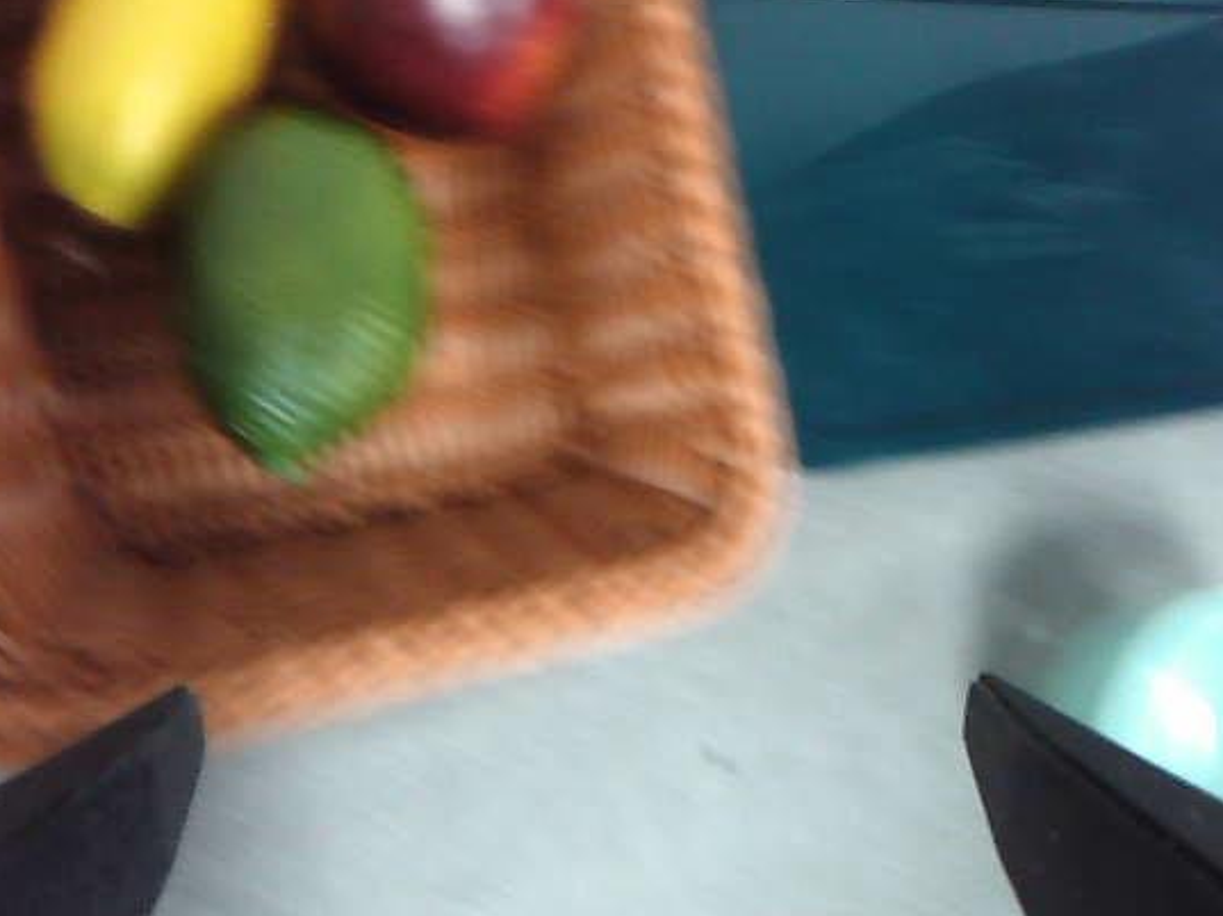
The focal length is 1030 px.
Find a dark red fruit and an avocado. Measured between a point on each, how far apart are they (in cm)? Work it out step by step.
Dark red fruit: pixel (449, 3), depth ≈ 23.7 cm
Avocado: pixel (306, 285), depth ≈ 23.0 cm
Difference across the image ≈ 7.3 cm
Depth difference = 23.7 − 23.0 = 0.7 cm
Straight-line distance = √(difference across the image² + depth difference²) = √(7.3² + 0.7²) = 7.3 cm
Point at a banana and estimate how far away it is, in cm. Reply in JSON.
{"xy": [140, 48], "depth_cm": 23.4}
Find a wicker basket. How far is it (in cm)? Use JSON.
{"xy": [729, 506], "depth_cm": 25.6}
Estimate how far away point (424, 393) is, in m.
0.285
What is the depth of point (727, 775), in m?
0.320
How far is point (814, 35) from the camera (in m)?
0.344
